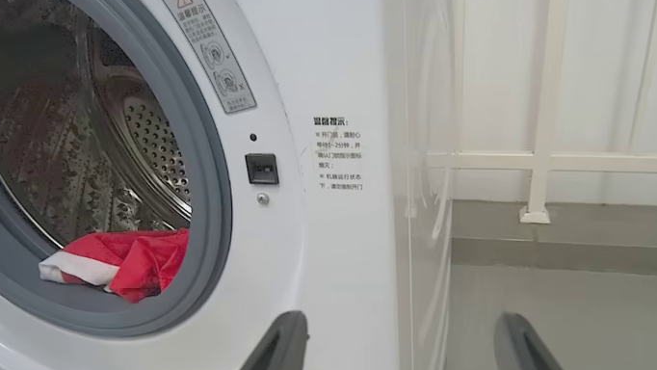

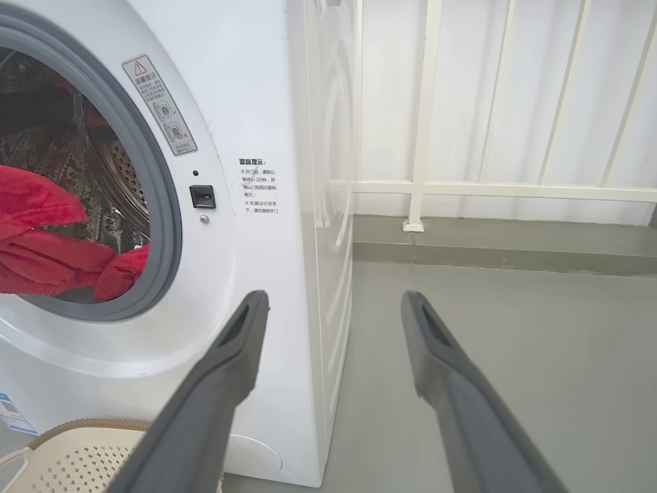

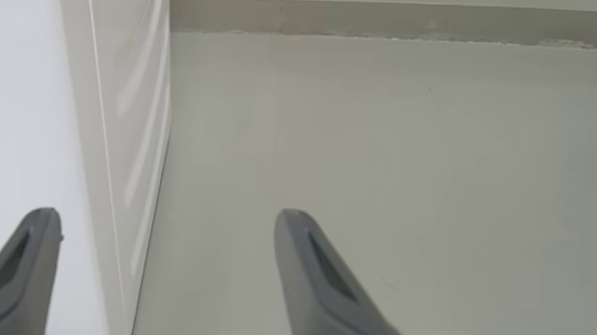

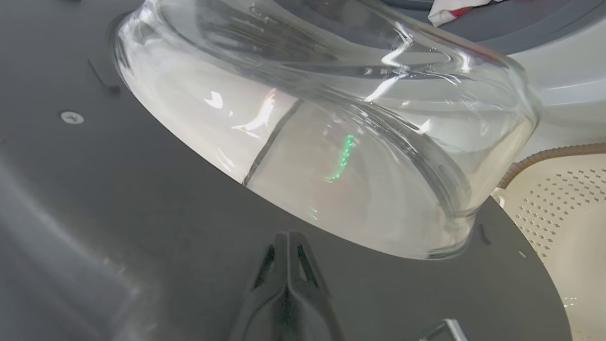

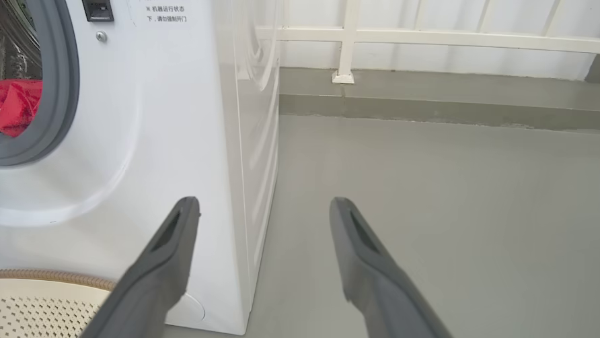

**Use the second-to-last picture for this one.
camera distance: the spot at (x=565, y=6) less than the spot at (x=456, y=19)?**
Yep

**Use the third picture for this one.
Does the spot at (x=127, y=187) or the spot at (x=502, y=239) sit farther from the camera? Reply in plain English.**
the spot at (x=502, y=239)

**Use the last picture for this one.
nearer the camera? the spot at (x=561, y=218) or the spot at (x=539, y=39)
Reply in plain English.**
That would be the spot at (x=561, y=218).

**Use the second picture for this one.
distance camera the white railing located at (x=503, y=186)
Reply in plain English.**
The depth is 46.5 inches.

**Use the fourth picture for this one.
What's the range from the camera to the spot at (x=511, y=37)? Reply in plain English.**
The depth is 13.3 inches.

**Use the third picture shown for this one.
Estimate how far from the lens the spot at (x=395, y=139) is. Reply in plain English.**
I'd say 34.8 inches.

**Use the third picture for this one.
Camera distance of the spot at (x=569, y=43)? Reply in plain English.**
46.8 inches from the camera.

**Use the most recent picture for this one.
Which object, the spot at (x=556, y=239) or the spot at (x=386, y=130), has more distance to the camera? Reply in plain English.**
It's the spot at (x=386, y=130).

